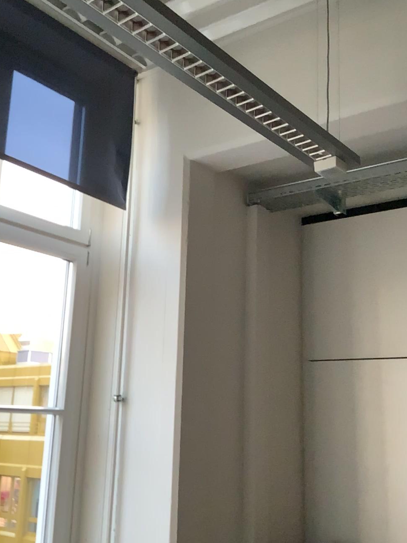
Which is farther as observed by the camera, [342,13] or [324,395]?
[324,395]

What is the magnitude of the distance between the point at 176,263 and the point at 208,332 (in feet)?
1.30

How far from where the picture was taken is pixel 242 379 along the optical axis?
337 centimetres

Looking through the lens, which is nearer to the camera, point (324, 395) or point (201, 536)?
point (201, 536)

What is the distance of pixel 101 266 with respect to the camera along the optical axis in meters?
3.30

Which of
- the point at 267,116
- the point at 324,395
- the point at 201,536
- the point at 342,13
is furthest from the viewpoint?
the point at 324,395

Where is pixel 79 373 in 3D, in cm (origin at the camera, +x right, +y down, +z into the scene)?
(-60, 49, 324)

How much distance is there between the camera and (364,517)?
11.3ft

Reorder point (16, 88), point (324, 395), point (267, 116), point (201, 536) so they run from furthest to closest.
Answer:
point (324, 395)
point (16, 88)
point (201, 536)
point (267, 116)

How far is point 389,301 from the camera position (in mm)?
3590

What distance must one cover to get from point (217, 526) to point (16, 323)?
1.48m

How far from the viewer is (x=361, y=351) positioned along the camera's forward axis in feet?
11.9

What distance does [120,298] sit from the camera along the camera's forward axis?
10.6ft

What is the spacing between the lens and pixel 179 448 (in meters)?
2.94

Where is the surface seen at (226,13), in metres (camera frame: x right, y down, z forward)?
(0.10, -1.06, 2.71)

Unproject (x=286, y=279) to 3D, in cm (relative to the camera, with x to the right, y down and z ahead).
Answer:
(46, 4, 374)

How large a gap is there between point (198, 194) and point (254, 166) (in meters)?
0.32

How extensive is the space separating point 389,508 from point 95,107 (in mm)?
2537

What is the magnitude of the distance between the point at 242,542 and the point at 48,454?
101cm

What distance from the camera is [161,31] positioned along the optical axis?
1.63 metres

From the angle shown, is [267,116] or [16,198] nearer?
[267,116]

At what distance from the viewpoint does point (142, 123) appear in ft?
11.2

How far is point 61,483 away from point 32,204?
131 cm
